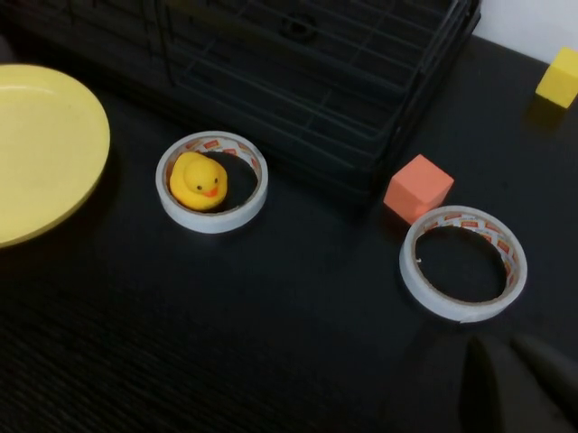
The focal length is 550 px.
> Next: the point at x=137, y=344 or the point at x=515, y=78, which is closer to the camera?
The point at x=137, y=344 is closer to the camera.
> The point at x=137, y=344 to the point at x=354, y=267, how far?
I get 0.175 m.
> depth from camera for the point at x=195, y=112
The point at x=195, y=112 sits about 0.501 m away.
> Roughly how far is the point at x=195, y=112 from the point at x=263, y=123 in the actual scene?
They're about 0.067 m apart.
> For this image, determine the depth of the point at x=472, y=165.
Approximately 0.498 m.
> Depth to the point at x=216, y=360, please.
About 0.396 m.
